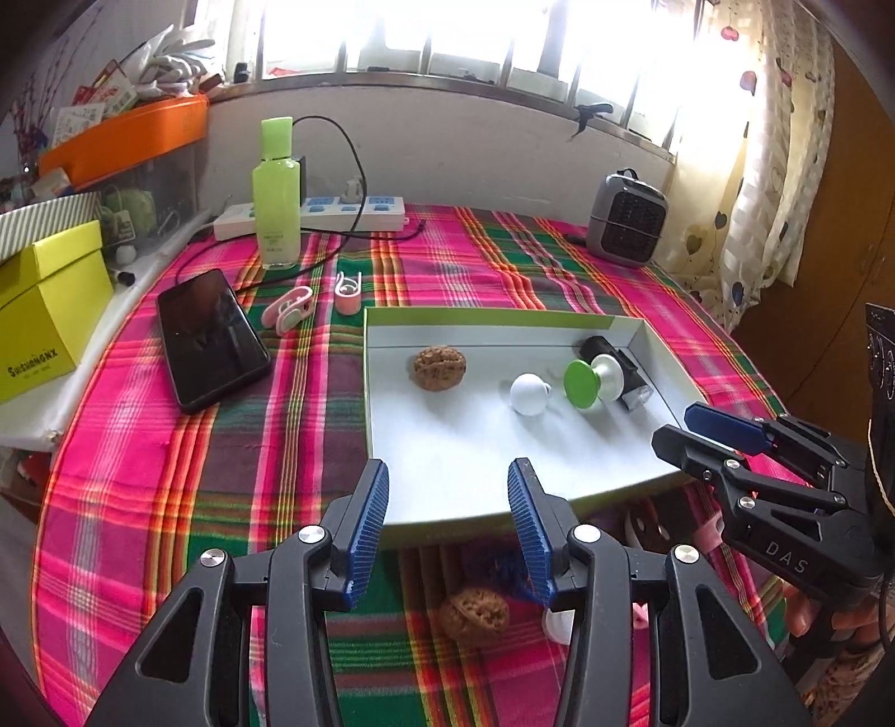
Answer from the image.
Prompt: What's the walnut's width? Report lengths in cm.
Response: 4 centimetres

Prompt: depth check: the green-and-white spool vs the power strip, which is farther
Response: the power strip

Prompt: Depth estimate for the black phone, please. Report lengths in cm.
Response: 21 centimetres

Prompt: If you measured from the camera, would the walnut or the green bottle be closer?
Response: the walnut

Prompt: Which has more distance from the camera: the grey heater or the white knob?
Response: the grey heater

